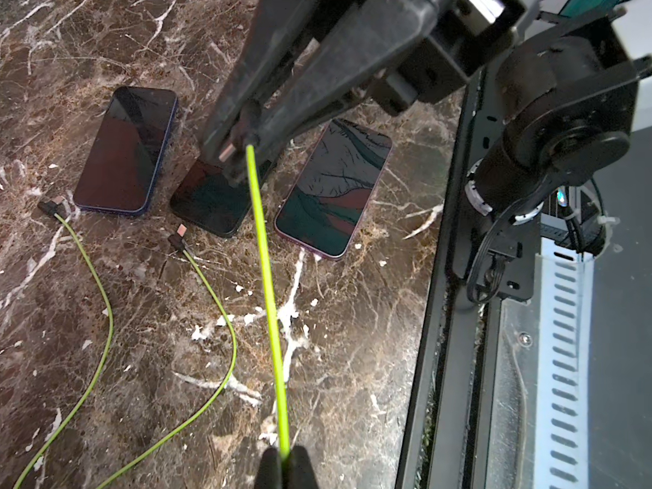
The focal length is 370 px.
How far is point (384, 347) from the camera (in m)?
0.303
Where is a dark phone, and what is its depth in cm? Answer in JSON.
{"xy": [114, 189], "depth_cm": 35.2}
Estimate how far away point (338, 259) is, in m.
0.333
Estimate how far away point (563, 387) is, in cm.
29.0
